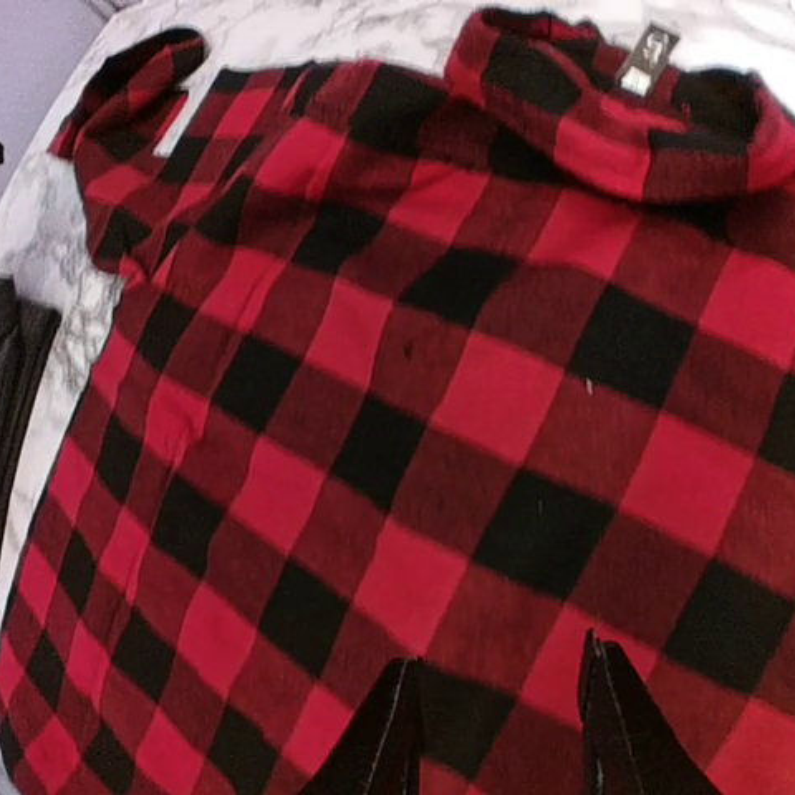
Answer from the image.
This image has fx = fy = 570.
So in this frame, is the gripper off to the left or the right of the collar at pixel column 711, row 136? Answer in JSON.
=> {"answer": "left"}
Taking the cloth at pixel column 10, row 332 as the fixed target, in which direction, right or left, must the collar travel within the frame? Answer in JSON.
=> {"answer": "left"}
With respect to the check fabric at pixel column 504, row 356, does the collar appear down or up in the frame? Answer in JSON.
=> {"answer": "up"}
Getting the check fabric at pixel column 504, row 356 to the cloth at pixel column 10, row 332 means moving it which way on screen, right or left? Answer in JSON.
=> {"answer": "left"}
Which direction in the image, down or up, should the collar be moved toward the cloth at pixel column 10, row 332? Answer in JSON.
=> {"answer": "down"}
